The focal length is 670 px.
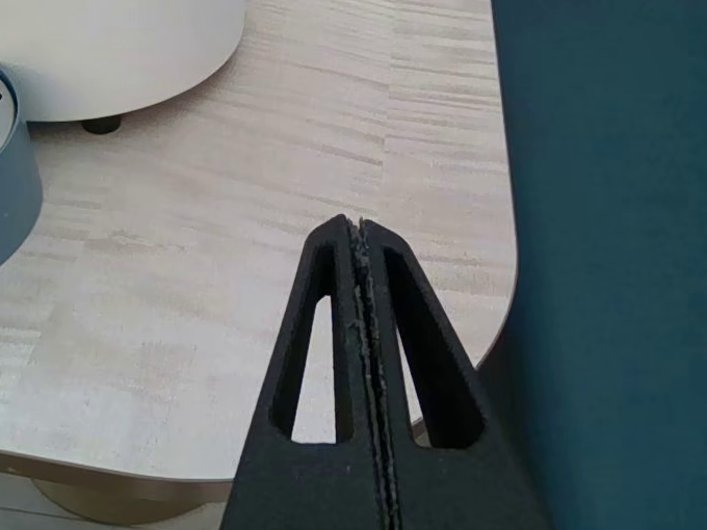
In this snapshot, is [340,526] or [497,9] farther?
[497,9]

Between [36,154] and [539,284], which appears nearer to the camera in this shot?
[36,154]

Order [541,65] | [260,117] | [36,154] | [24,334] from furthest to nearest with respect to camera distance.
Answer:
[541,65] > [260,117] > [36,154] > [24,334]

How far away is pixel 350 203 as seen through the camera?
34.0cm

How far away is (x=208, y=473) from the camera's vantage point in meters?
0.233

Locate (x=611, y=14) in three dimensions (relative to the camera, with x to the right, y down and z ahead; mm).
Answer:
(410, -402, 1111)

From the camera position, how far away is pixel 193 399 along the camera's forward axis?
25.2 cm

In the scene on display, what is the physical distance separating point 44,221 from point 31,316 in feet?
0.176

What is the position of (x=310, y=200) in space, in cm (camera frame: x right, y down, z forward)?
(-2.2, -3.3, 33.6)

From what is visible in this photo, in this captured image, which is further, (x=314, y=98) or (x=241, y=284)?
(x=314, y=98)

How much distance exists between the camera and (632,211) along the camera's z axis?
80.6 centimetres

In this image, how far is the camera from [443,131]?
393mm

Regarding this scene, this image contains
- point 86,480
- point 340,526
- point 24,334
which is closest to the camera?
point 340,526

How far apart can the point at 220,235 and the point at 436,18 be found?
0.255 metres

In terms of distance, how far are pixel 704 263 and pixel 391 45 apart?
502mm

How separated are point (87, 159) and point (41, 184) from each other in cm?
3.2

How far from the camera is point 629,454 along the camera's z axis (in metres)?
0.595

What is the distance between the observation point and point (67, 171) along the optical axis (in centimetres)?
31.8

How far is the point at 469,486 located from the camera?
77 mm

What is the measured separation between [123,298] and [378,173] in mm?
151

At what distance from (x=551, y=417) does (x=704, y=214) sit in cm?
36.5

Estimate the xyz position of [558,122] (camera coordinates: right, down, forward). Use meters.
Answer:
(0.265, -0.186, 0.900)

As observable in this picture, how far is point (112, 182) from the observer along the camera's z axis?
320mm
